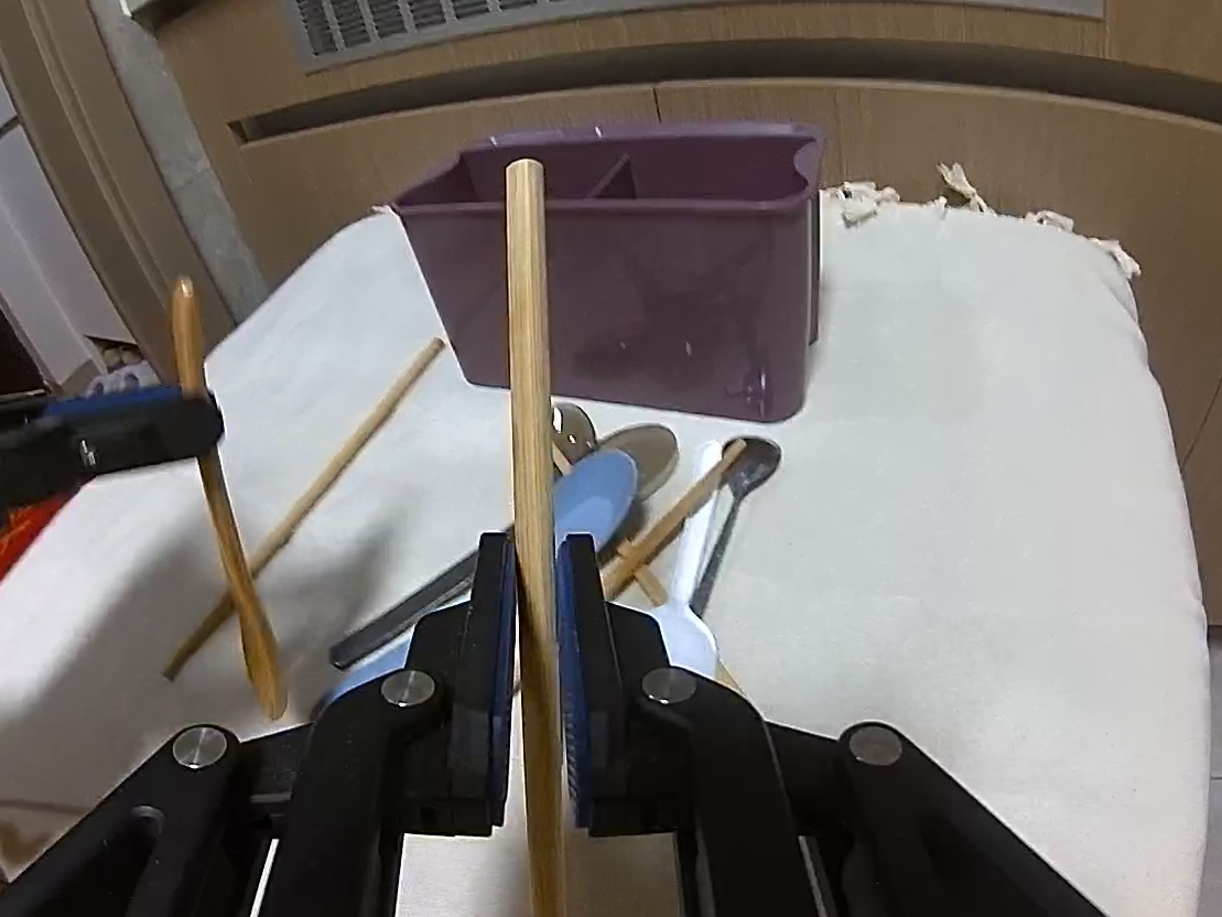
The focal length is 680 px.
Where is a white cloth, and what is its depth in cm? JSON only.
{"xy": [962, 560], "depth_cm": 20.5}
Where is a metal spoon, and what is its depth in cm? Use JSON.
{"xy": [759, 461], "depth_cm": 26.7}
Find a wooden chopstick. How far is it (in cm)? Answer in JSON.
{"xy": [374, 420], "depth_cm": 35.2}
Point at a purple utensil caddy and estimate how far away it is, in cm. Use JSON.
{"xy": [680, 232], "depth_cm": 24.3}
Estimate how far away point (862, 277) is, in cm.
34.2
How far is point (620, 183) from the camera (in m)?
0.312
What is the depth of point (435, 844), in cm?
17.8
